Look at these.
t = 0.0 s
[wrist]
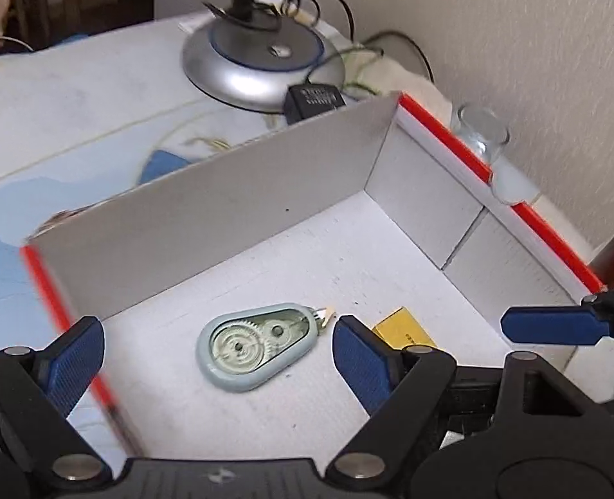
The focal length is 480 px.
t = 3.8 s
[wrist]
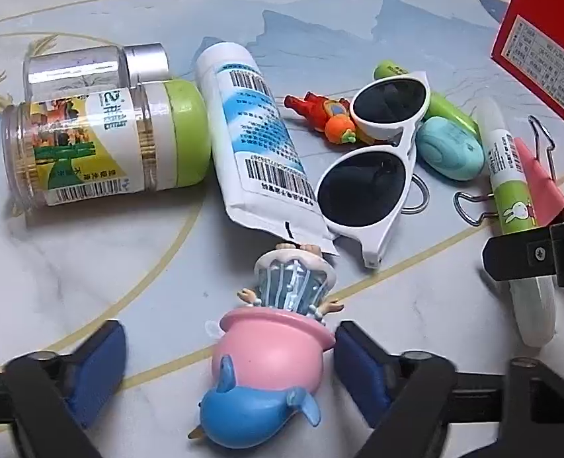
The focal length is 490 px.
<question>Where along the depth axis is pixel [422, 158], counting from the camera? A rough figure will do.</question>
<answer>Maybe 0.25 m.</answer>
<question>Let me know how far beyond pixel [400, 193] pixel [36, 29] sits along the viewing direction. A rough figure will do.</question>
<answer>My estimate is 0.09 m.</answer>
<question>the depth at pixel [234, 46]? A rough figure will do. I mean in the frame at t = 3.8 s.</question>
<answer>Approximately 0.24 m.</answer>
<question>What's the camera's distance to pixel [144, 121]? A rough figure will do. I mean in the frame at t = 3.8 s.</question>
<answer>0.18 m or so.</answer>
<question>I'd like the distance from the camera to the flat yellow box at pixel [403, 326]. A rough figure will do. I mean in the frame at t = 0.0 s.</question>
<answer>0.31 m from the camera.</answer>
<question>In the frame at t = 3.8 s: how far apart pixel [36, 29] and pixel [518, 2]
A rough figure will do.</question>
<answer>Approximately 0.35 m.</answer>
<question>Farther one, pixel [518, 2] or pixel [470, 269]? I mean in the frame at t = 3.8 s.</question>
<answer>Pixel [518, 2] is the farther one.</answer>
